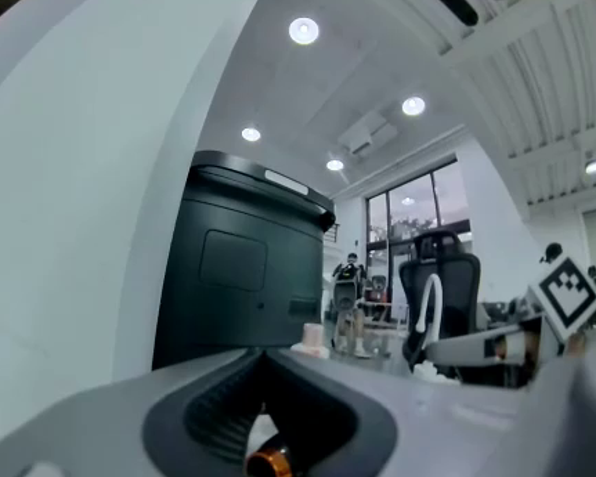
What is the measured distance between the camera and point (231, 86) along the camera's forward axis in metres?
4.21

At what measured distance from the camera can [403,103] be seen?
4.46m

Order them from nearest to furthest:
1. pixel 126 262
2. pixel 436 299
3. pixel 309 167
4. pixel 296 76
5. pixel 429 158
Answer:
pixel 126 262 → pixel 436 299 → pixel 296 76 → pixel 429 158 → pixel 309 167

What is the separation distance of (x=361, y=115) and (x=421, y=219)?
321.9cm

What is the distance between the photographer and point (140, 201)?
0.12 m

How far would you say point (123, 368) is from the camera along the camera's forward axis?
0.363 feet

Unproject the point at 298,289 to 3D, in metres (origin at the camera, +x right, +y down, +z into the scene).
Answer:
(0.002, 0.139, 0.560)

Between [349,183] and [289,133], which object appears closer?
[289,133]

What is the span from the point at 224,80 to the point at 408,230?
623.7 centimetres

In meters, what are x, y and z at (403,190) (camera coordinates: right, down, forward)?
(3.286, -1.494, 6.294)

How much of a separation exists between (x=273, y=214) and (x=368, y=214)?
7.20 m

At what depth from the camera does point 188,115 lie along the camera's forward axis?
203 mm

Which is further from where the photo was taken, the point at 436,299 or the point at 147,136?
the point at 436,299

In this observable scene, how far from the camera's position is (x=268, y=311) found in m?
0.49

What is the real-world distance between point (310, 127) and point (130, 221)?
6.12 metres

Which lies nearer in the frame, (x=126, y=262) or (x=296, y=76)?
(x=126, y=262)

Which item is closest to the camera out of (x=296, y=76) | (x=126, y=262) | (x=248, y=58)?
(x=126, y=262)

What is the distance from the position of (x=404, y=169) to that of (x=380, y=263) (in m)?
2.87

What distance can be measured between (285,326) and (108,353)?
0.46 metres

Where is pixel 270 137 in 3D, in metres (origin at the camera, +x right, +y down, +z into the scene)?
(-0.727, -2.943, 5.700)

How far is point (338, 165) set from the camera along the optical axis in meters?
6.46

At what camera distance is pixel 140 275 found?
14.5 centimetres

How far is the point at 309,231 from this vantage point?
2.059ft
